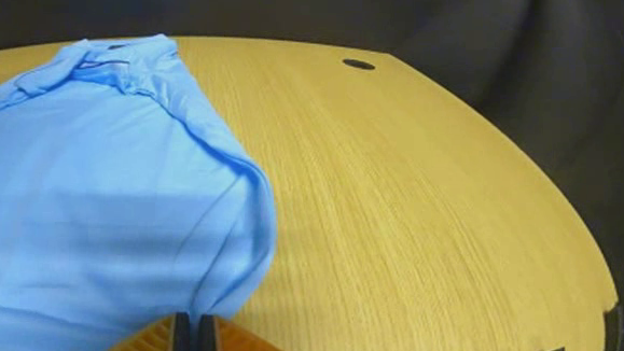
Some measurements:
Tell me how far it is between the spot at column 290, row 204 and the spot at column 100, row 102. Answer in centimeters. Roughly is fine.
23
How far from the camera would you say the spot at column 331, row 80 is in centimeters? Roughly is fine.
47
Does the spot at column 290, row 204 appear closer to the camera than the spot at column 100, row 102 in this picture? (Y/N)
Y
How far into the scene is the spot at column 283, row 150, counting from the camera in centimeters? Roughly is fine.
28
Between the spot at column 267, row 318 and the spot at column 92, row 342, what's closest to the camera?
spot at column 92, row 342
